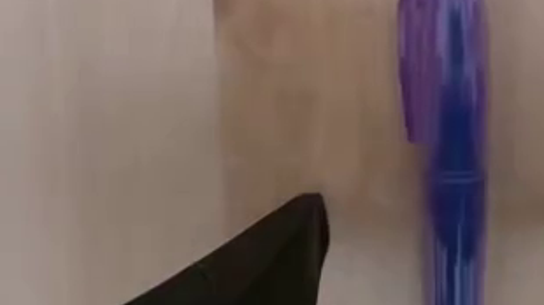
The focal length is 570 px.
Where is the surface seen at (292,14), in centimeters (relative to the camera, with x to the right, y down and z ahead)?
(0.4, -2.2, 9.3)

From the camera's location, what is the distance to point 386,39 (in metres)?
0.092

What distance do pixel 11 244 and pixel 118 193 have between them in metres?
0.021

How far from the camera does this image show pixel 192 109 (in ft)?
0.326

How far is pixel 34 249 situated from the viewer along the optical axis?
4.31 inches

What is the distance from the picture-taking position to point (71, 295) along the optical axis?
11.1cm

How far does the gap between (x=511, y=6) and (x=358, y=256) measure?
0.168ft

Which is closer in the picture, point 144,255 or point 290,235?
point 290,235

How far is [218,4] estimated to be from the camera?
94 millimetres

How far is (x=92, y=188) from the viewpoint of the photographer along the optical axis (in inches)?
4.14

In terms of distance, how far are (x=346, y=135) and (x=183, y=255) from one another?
1.42 inches

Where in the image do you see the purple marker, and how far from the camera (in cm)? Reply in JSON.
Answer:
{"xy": [450, 183], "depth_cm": 9.2}

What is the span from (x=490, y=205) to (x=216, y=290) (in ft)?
0.172

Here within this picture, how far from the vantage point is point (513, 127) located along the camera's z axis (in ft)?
0.306

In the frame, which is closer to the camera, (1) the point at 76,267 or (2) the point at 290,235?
(2) the point at 290,235

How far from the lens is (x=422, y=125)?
0.091 meters

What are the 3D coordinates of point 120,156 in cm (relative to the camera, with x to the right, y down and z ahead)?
(-2.5, 0.1, 10.3)
